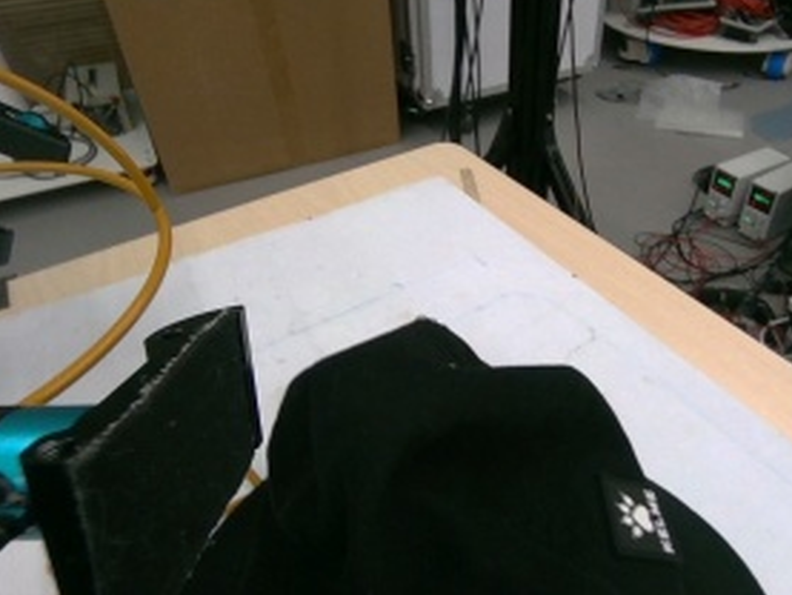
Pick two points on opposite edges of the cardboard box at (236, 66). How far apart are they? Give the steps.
Real span ≈ 72.1 cm
Edge pixels: (133, 75), (389, 55)
Span in the image = √((389 - 133)² + (75 - 55)²) = 257 px
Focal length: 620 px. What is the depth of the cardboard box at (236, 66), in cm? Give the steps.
Distance = focal length × real span / span in the image = 620 × 72.1 / 257 = 173.9 cm
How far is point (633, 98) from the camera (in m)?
2.391
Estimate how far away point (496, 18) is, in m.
1.963
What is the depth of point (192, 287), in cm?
46.7
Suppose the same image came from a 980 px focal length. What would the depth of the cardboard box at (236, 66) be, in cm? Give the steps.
Distance = focal length × real span / span in the image = 980 × 72.1 / 257 = 274.9 cm
